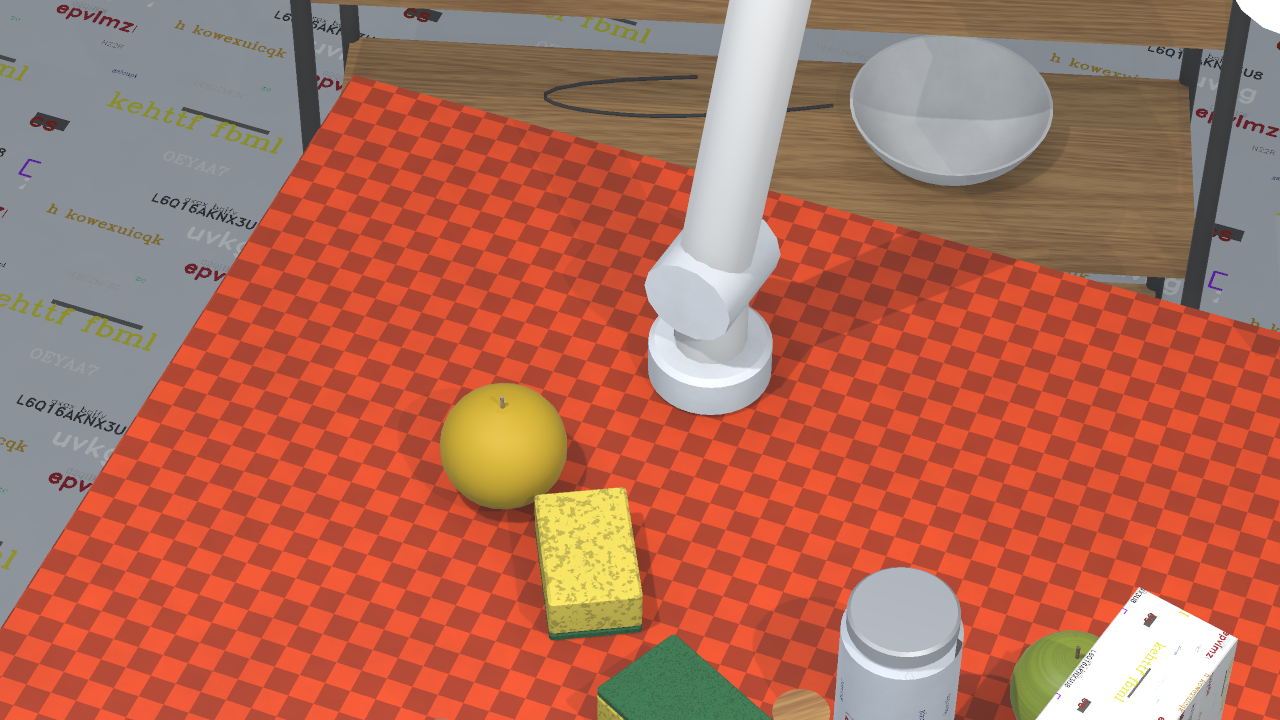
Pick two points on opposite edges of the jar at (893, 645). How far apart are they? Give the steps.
Physical size ~ 7.1 cm
Endpoints: (839, 641), (961, 650)
Size in the image = sqrt((961 - 839)**2 + (650 - 641)**2) = 122 px
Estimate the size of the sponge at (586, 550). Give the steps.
Physical size ~ 9.6 cm
Endpoints: (579, 491), (598, 635)
Size in the image = sqrt((598 - 579)**2 + (635 - 491)**2) = 145 px
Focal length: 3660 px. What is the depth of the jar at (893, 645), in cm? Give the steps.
Distance = focal length * physical size / size in the image = 3660 * 7.1 / 122 = 213.0 cm
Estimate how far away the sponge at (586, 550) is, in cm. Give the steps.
Distance = focal length * physical size / size in the image = 3660 * 9.6 / 145 = 242.3 cm
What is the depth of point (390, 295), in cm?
249.3
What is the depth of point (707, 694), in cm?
222.0
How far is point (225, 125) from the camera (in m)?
3.818
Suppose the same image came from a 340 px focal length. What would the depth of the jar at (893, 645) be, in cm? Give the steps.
Distance = focal length * physical size / size in the image = 340 * 7.1 / 122 = 19.8 cm
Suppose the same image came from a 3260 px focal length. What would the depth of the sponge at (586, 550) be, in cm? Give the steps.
Distance = focal length * physical size / size in the image = 3260 * 9.6 / 145 = 215.8 cm
